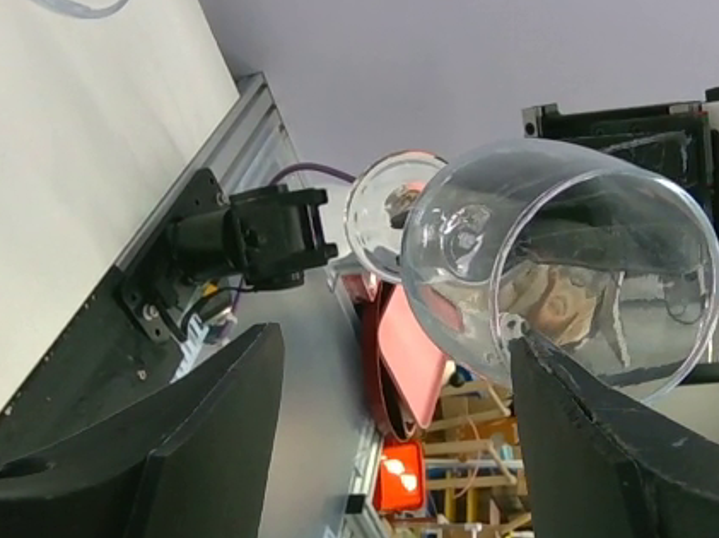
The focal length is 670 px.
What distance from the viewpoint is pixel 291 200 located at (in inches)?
21.68

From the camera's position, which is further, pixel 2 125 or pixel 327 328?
pixel 327 328

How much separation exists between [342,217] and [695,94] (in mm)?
473

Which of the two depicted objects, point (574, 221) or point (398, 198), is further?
point (398, 198)

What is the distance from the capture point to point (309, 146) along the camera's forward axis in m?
0.92

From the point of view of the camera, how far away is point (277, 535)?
2.410 ft

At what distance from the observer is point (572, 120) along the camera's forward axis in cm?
30.4

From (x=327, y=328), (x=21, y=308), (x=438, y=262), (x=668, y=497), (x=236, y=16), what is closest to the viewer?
(x=668, y=497)

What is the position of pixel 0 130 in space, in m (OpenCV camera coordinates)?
(-0.244, -0.095, 0.462)

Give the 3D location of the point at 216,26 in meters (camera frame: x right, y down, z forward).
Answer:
(-0.175, -0.298, 0.820)

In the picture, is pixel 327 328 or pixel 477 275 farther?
pixel 327 328

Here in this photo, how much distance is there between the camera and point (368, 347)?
1024 millimetres

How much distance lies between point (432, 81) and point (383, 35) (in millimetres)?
82

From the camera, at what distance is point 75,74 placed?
538 millimetres

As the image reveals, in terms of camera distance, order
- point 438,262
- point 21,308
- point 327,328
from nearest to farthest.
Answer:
point 438,262 < point 21,308 < point 327,328

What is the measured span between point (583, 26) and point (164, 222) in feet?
1.64

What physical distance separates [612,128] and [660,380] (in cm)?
14.9

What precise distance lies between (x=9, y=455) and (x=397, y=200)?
33.6cm

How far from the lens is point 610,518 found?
0.08m

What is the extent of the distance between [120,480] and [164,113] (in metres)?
0.62

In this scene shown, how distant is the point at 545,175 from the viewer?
164mm

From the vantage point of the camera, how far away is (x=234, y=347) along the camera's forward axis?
0.423ft

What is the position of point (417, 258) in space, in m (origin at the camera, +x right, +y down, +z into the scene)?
(0.017, -0.003, 0.195)
